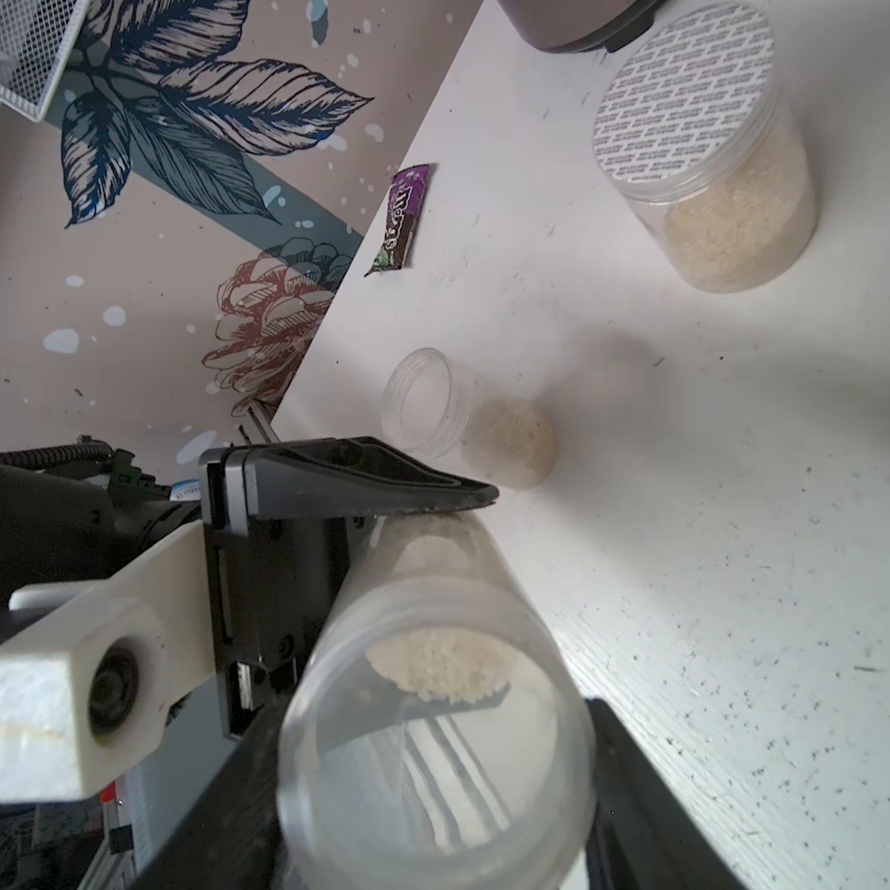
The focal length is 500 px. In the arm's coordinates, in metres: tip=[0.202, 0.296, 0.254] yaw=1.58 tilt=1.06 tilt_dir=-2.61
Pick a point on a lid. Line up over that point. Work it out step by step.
Lid: pixel (681, 97)
Going straight down, the gripper lands at: (440, 724)
Error right in the image ~ 0.049 m
Error up in the image ~ 0.240 m
Image right, in the arm's axes = (cos(yaw), sin(yaw)) = (cos(1.58), sin(1.58)) = (-0.009, 1.000)
Image up, in the arm's axes = (-sin(yaw), cos(yaw)) = (-1.000, -0.009)
Move = error right * image right + error up * image up = 0.049 * (-0.009, 1.000) + 0.240 * (-1.000, -0.009) = (-0.240, 0.047) m
Target = tip + move = (0.202, 0.296) + (-0.240, 0.047) = (-0.038, 0.343) m
Length of the move = sqrt((-0.240)**2 + 0.047**2) = 0.245 m
Lined up to begin with (within 0.02 m)? 0.245 >= 0.02, so no
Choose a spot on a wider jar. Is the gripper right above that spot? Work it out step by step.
Wider jar: pixel (701, 153)
Going straight down, the gripper lands at: (440, 724)
Error right in the image ~ 0.051 m
Error up in the image ~ 0.207 m
Image right, in the arm's axes = (cos(yaw), sin(yaw)) = (cos(1.58), sin(1.58)) = (-0.009, 1.000)
Image up, in the arm's axes = (-sin(yaw), cos(yaw)) = (-1.000, -0.009)
Move = error right * image right + error up * image up = 0.051 * (-0.009, 1.000) + 0.207 * (-1.000, -0.009) = (-0.207, 0.049) m
Target = tip + move = (0.202, 0.296) + (-0.207, 0.049) = (-0.005, 0.345) m
Length of the move = sqrt((-0.207)**2 + 0.049**2) = 0.213 m
Lined up (within 0.02 m)? 0.213 >= 0.02, so no
